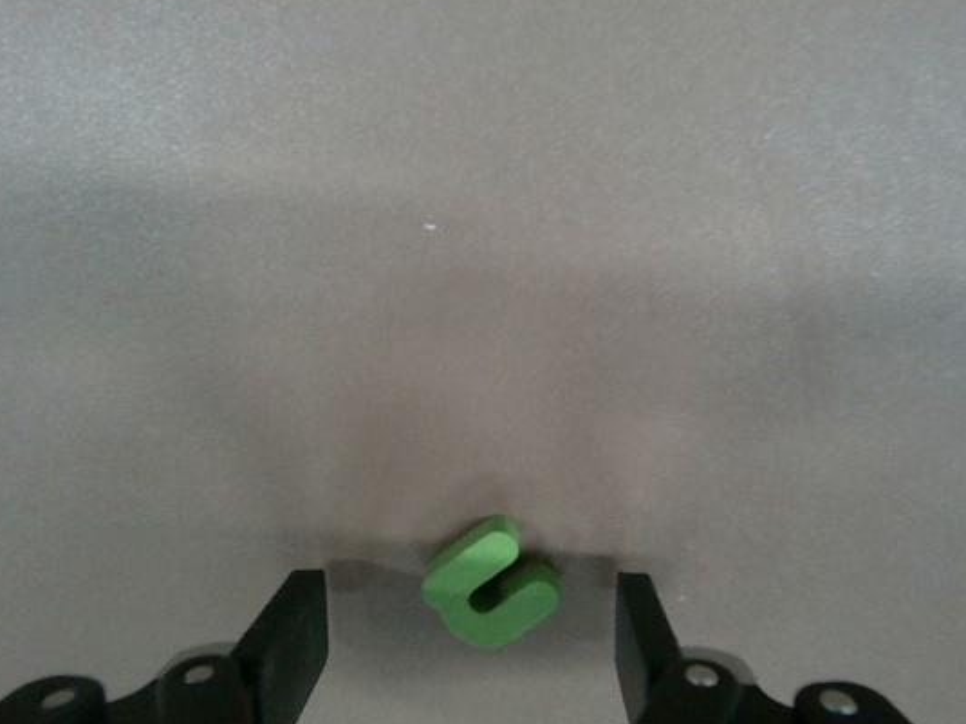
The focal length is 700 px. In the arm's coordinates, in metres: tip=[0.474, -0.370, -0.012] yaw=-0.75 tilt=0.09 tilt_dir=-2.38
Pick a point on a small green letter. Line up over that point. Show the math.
Small green letter: pixel (492, 580)
Spot straight below the gripper: (469, 627)
Offset right in the picture ≈ 0.006 m
Offset up in the picture ≈ 0.014 m
Picture right, in the arm's axes = (cos(yaw), sin(yaw)) = (cos(-0.75), sin(-0.75)) = (0.732, -0.682)
Picture up, in the arm's axes = (-sin(yaw), cos(yaw)) = (0.682, 0.732)
Move = offset right × picture right + offset up × picture up = 0.006 × (0.732, -0.682) + 0.014 × (0.682, 0.732) = (0.014, 0.006) m
Goal = tip + move = (0.474, -0.370) + (0.014, 0.006) = (0.488, -0.364) m
Length of the move = √(0.014² + 0.006²) = 0.015 m
Lined up to begin with (within 0.02 m)? 0.015 < 0.02, so yes
